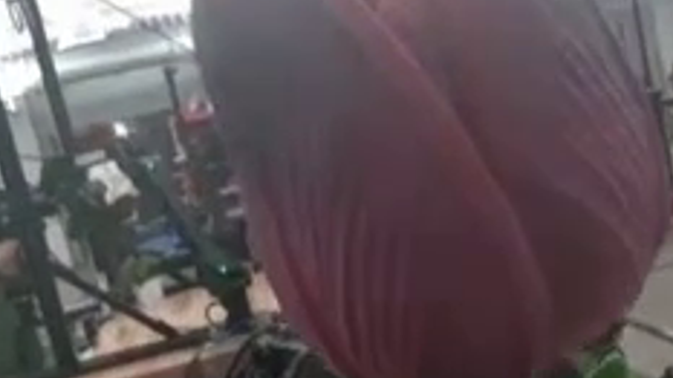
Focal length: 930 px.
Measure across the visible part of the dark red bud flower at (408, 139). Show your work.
True size ≈ 4.0 cm
Edge pixels: (245, 215), (613, 46)
Size in pixels = √((613 - 245)² + (215 - 46)²) = 405 px
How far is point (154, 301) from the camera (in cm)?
224.4
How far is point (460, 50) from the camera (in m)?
0.085
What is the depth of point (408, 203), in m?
0.086
